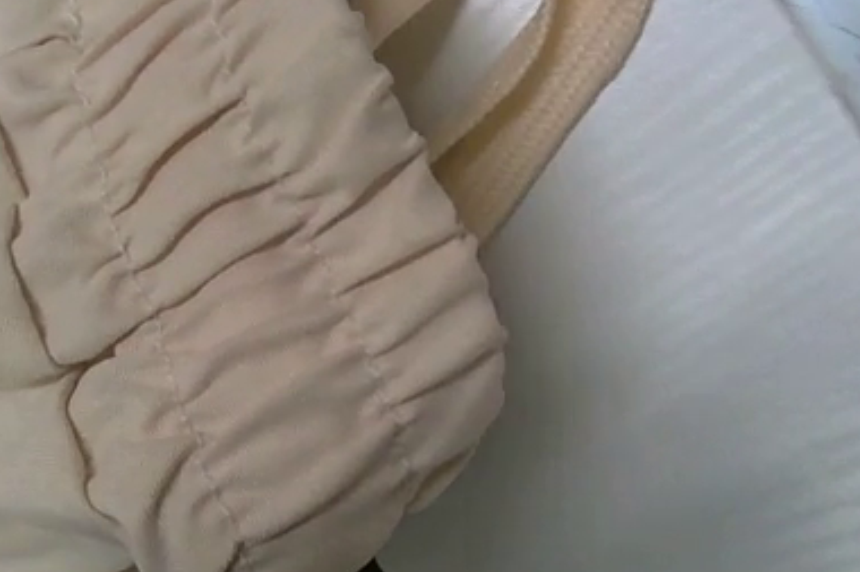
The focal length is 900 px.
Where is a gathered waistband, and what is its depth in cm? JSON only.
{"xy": [229, 276], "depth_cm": 10.0}
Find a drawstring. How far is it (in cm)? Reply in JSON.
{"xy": [523, 50], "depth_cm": 12.2}
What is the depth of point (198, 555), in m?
0.10
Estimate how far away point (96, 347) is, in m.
0.10
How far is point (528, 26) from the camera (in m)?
0.12
